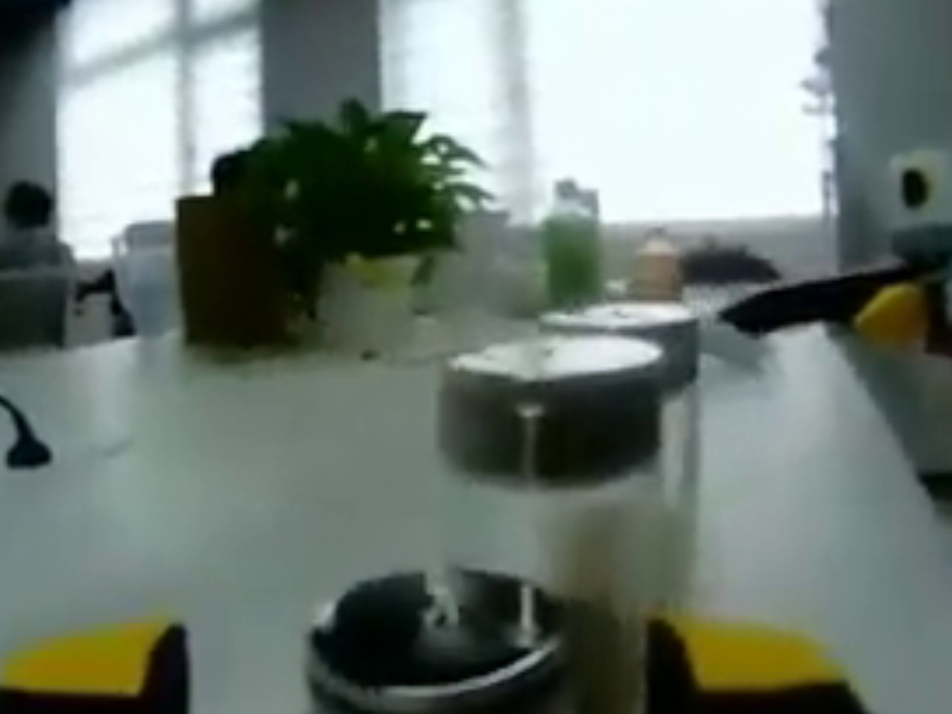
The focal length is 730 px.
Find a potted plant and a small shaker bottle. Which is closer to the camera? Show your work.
Potted plant: at (358, 194), depth ≈ 104.6 cm
Small shaker bottle: at (554, 498), depth ≈ 15.5 cm
Compare the depths: 15.5 < 104.6
Closer to the camera: small shaker bottle
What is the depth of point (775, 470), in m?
0.417
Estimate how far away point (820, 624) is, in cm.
23.4
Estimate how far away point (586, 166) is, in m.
2.581
